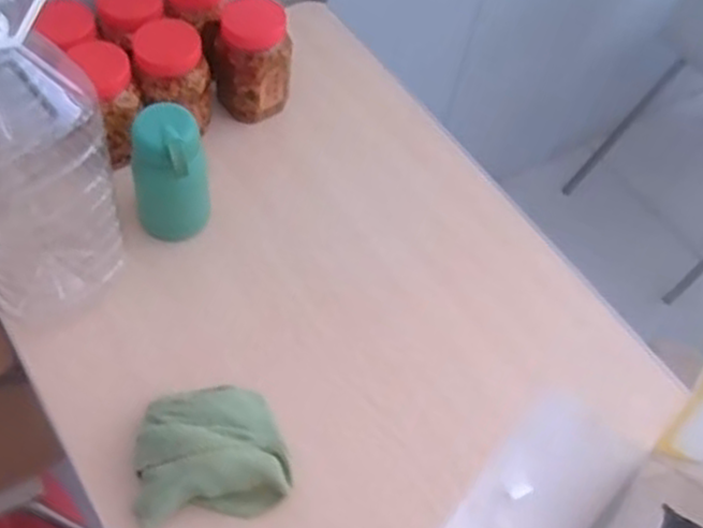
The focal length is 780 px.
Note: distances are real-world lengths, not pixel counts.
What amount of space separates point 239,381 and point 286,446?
79 mm

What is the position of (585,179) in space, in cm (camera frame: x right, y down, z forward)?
(53.6, -19.0, 189.7)

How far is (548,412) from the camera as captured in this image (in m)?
0.34

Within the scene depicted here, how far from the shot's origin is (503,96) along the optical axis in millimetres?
1715

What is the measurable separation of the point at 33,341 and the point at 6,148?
8.71 inches

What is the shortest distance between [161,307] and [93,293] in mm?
67

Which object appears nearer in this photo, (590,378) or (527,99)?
(590,378)

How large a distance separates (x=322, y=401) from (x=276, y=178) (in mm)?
291

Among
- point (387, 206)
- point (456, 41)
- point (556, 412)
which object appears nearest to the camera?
point (556, 412)

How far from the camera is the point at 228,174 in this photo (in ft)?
2.97

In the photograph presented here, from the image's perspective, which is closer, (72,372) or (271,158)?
(72,372)

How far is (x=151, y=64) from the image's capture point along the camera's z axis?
0.83 m

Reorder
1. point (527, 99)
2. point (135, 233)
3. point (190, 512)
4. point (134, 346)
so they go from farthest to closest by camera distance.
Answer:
point (527, 99) → point (135, 233) → point (134, 346) → point (190, 512)

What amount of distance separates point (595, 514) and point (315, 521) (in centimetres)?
39.0

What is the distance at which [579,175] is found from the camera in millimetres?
1894

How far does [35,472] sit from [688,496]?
0.88m

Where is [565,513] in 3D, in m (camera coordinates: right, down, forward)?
(0.088, 0.103, 0.325)

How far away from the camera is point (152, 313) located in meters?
0.76

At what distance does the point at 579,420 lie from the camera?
1.089 ft

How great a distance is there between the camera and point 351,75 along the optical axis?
0.98m

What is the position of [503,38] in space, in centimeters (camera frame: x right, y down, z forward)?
(28.9, -43.3, 159.3)

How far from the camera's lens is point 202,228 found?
2.725 feet

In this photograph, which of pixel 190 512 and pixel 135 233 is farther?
pixel 135 233
